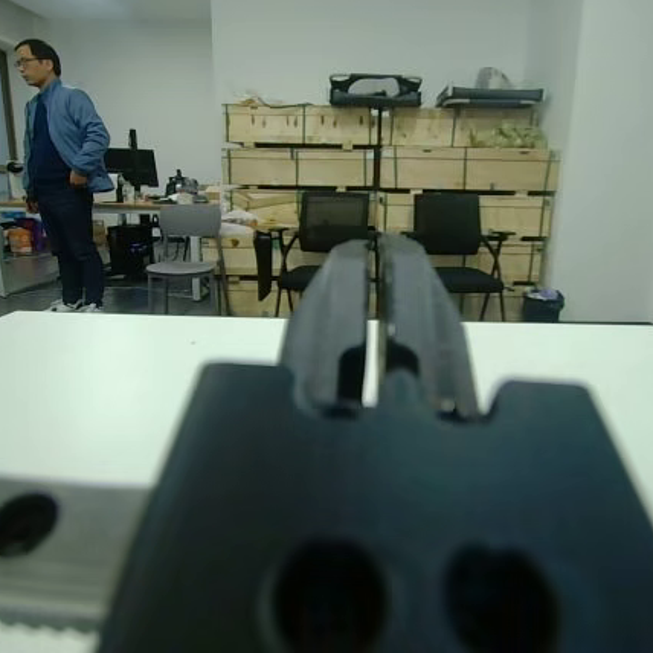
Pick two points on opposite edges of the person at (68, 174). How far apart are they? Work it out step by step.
Physical size ~ 45.4 cm
Edges: (23, 178), (106, 172)
Size in pixels = sqrt((106 - 23)**2 + (178 - 172)**2) = 83 px
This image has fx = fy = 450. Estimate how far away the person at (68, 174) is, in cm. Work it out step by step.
Depth = focal length * physical size / size in pixels = 450 * 45.4 / 83 = 246.1 cm
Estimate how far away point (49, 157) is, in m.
2.331
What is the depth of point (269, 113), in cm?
278.6
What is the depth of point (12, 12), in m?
4.046
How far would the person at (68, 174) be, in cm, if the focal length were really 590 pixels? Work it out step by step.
Depth = focal length * physical size / size in pixels = 590 * 45.4 / 83 = 322.7 cm
